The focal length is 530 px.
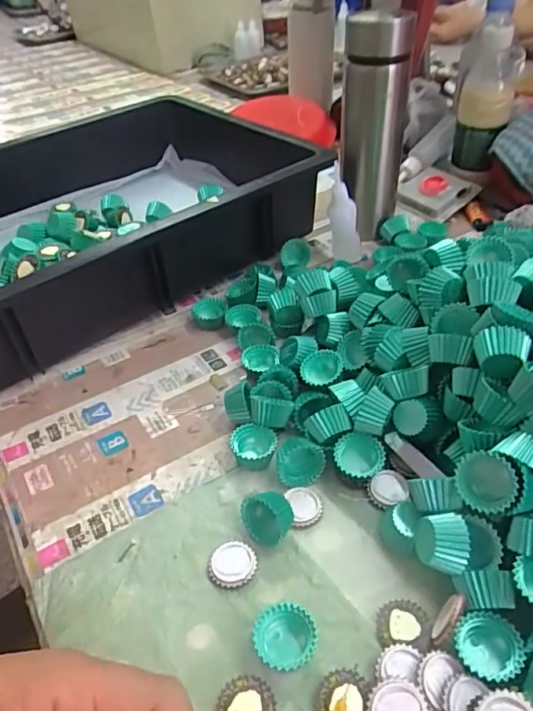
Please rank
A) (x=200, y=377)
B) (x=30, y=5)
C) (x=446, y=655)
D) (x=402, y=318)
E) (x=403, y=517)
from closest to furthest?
(x=446, y=655) < (x=403, y=517) < (x=402, y=318) < (x=200, y=377) < (x=30, y=5)

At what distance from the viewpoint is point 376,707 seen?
9.85 inches

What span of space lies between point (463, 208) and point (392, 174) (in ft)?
0.36

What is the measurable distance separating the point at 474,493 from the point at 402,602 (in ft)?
0.24

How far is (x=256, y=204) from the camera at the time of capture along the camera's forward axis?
0.49 metres

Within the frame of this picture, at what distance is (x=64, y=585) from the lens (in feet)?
1.01

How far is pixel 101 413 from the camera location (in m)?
0.42

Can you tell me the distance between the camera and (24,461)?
382 mm

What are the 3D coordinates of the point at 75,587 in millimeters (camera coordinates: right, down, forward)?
(-110, 134, 307)

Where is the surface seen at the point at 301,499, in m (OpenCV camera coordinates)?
(0.023, 0.093, 0.344)

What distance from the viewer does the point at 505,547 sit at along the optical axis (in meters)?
0.28

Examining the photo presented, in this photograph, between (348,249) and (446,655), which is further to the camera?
(348,249)

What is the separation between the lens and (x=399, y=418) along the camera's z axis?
35.3 centimetres

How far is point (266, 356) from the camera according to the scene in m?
0.44

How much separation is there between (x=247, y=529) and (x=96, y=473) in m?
0.12

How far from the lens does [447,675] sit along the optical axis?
0.26 meters

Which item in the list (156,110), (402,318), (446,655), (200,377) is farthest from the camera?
(156,110)

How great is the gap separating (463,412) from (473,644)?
13.0 cm

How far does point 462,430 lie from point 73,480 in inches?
10.22

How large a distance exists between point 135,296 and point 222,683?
313mm

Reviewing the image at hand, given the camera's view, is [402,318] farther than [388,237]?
No

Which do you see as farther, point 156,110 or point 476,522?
point 156,110

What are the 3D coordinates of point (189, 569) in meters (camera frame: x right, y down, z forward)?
(-0.046, 0.127, 0.316)
